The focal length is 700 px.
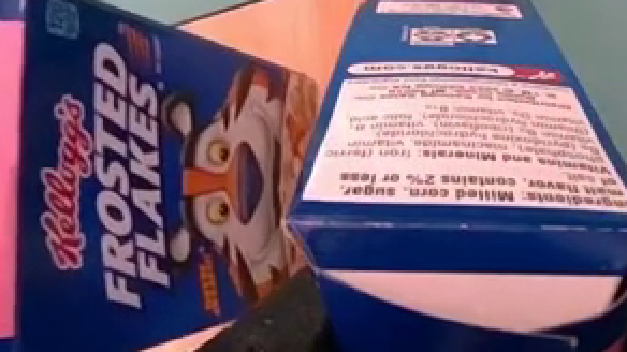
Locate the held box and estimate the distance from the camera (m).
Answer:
(467, 164), 0.080 m

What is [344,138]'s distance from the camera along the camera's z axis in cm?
8.9

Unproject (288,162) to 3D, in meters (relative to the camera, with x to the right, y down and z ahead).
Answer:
(-0.007, -0.004, 0.211)

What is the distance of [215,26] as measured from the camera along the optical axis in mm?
250

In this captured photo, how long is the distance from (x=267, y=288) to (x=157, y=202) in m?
0.052

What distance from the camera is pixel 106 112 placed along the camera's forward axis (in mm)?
143

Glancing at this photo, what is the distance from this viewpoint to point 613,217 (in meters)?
0.069

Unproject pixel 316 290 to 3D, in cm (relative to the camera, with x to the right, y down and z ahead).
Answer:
(0.1, 1.4, 8.6)

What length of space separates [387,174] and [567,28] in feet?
0.620

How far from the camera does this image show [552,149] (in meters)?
0.082

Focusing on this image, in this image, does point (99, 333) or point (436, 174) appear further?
point (99, 333)

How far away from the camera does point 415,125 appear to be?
91 mm

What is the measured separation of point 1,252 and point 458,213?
3.41 inches

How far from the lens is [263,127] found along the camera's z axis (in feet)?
0.652

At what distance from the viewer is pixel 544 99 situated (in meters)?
0.097

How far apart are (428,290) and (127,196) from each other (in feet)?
0.306

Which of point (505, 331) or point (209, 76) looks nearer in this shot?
point (505, 331)

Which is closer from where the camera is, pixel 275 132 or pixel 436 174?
pixel 436 174
